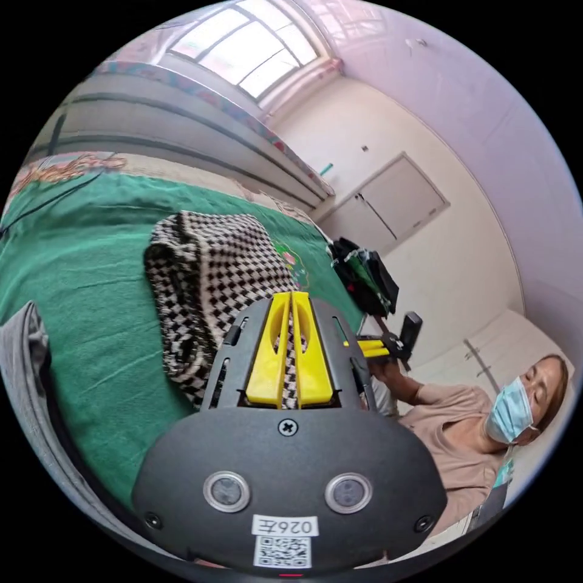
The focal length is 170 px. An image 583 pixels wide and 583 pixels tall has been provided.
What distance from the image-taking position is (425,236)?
2.036m

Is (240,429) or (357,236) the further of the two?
(357,236)

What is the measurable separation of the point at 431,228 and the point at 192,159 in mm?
3001

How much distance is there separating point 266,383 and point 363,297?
3.319 ft

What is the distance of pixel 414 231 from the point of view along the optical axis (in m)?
2.099

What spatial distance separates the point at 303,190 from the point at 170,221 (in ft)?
7.233

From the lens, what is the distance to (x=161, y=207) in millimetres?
321

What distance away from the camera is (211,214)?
18.02 inches

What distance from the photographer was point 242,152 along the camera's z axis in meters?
1.023

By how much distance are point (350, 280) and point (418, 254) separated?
2.043 metres

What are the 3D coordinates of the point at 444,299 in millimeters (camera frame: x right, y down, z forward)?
(2404, 44, 2091)

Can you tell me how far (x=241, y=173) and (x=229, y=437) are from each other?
5.631 feet

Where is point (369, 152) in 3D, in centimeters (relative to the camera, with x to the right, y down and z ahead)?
(119.9, -230.9, 197.7)

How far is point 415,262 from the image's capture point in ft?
7.253

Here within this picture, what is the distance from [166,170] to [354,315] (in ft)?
3.551

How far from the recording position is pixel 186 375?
188 mm

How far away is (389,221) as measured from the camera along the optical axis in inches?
87.95

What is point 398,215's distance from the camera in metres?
2.138

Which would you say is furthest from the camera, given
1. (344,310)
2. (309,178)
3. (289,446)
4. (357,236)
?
(357,236)

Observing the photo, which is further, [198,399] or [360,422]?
[198,399]

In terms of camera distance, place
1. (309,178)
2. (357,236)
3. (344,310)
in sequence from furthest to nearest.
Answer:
1. (357,236)
2. (309,178)
3. (344,310)

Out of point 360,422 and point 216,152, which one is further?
point 216,152

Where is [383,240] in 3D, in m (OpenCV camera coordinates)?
(1.386, -0.874, 2.364)
